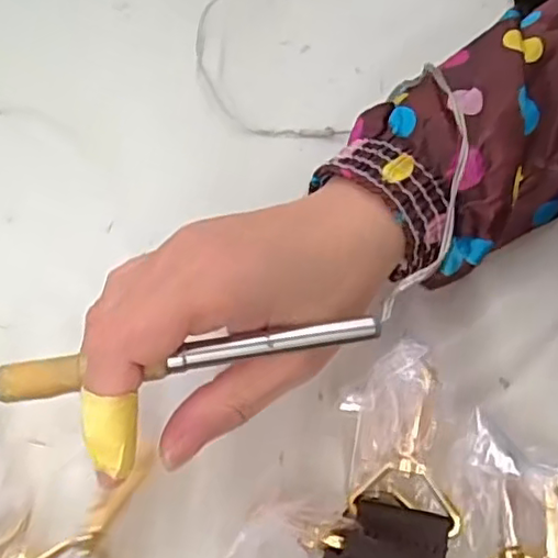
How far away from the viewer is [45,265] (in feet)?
1.15

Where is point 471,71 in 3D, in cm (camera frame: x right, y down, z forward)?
(8.2, -8.8, 27.0)

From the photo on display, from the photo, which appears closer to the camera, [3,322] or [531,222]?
[531,222]

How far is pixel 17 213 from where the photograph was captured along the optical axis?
364 millimetres

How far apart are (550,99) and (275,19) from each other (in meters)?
0.19

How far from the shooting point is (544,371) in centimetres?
29.7

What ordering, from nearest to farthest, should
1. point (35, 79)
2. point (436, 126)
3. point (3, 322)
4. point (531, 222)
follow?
point (436, 126) < point (531, 222) < point (3, 322) < point (35, 79)

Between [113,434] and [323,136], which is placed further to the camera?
[323,136]

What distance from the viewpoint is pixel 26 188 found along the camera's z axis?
37.0cm

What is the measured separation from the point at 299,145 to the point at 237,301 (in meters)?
0.17

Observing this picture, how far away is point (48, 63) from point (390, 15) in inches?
8.48

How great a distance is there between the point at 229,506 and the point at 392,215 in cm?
14.3

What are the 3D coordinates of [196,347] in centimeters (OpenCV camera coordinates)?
(-2.7, 2.1, 22.2)

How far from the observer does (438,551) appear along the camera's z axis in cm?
25.1

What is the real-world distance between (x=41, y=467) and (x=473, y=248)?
204 mm

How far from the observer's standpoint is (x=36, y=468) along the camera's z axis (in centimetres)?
29.6

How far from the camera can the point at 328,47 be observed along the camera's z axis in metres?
0.39

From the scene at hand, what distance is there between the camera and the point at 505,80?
0.27 m

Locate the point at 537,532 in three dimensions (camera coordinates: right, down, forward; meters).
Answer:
(0.096, 0.093, 0.255)

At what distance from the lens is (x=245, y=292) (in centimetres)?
21.7

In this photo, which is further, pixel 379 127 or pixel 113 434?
pixel 379 127

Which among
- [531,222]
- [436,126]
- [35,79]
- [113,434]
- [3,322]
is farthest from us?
[35,79]
